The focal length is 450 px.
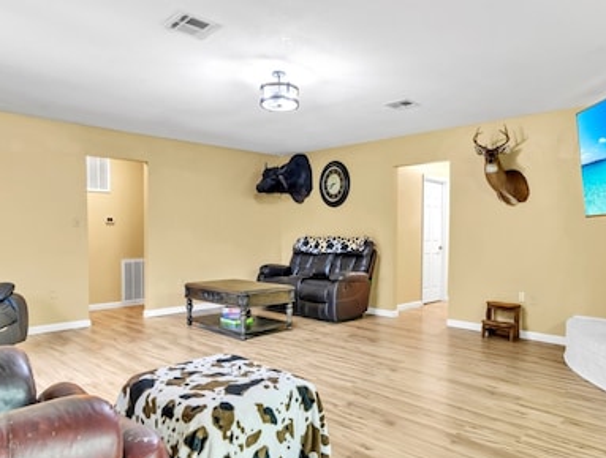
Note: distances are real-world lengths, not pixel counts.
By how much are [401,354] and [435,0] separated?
3.06 m

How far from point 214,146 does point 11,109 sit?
104 inches

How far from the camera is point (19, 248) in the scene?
17.5ft

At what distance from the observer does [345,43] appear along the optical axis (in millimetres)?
3186

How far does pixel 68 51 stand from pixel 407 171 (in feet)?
15.0

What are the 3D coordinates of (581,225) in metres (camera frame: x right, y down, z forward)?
(2.91, -0.03, 4.53)

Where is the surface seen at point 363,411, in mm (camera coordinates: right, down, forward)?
(408, 1217, 2901)

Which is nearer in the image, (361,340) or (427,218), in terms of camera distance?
(361,340)

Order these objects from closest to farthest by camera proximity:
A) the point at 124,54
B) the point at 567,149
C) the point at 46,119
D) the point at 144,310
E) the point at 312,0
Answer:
the point at 312,0 < the point at 124,54 < the point at 567,149 < the point at 46,119 < the point at 144,310

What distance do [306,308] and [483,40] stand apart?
403 centimetres

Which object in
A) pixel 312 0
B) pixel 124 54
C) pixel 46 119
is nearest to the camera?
pixel 312 0

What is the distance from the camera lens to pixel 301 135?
6.21 m

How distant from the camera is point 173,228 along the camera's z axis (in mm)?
6663

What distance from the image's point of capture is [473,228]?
5448 mm

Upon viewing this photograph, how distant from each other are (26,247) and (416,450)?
16.2 ft

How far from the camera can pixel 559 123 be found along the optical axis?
4707 mm

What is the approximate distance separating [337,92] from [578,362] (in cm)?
319

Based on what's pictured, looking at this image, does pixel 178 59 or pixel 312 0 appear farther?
pixel 178 59

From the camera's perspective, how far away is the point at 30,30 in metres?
3.12

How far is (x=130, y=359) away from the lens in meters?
4.19

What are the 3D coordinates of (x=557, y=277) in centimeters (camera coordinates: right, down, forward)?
(276, 53, 468)

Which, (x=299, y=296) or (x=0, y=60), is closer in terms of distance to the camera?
(x=0, y=60)

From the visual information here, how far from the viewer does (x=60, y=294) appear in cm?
561
